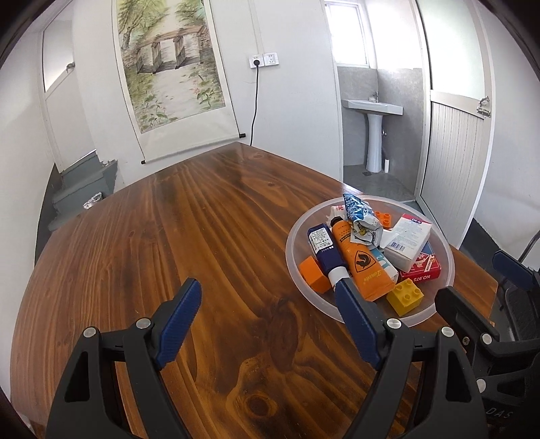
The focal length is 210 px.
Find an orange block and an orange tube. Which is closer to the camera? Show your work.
Orange block: pixel (310, 270), depth ≈ 21.4 cm
Orange tube: pixel (372, 281), depth ≈ 18.1 cm
Compare the depths: 18.1 < 21.4
Closer to the camera: orange tube
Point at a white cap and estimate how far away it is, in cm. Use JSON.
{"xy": [336, 273], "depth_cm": 19.7}
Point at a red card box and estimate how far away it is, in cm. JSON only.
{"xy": [426, 267], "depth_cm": 19.3}
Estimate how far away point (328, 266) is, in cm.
20.5
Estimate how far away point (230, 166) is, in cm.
60.3
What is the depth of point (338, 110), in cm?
113.0
